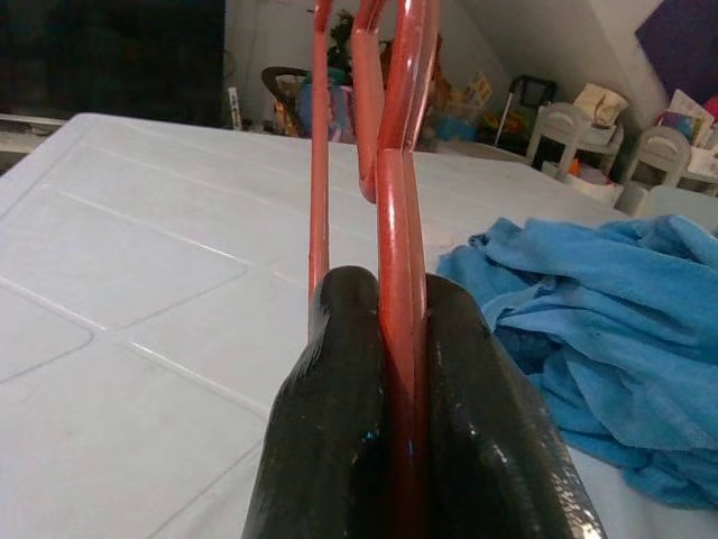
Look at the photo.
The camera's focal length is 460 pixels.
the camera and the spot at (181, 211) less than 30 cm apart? No
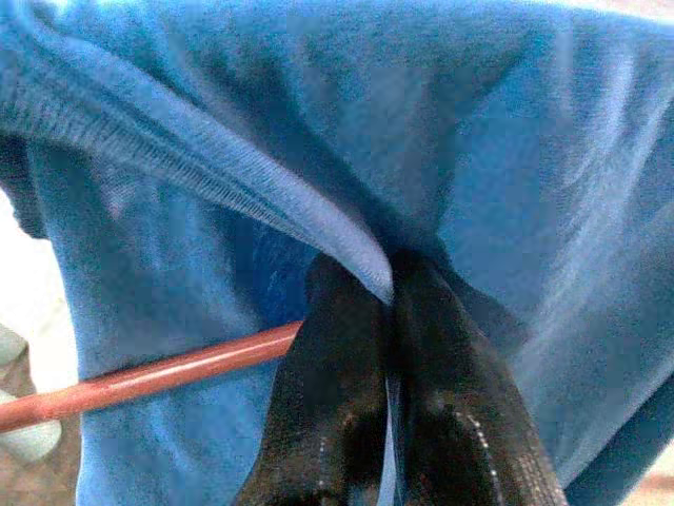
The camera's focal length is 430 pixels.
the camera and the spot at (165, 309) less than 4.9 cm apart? No
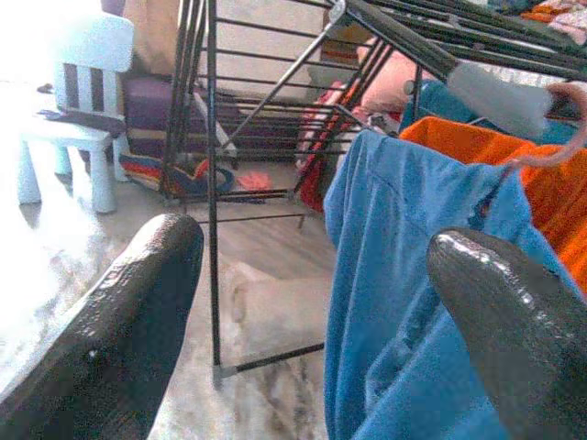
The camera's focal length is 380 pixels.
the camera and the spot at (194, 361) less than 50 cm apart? No
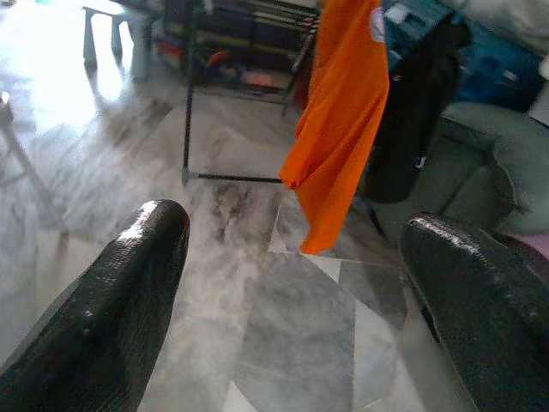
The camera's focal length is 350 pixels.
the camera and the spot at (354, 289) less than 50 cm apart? No
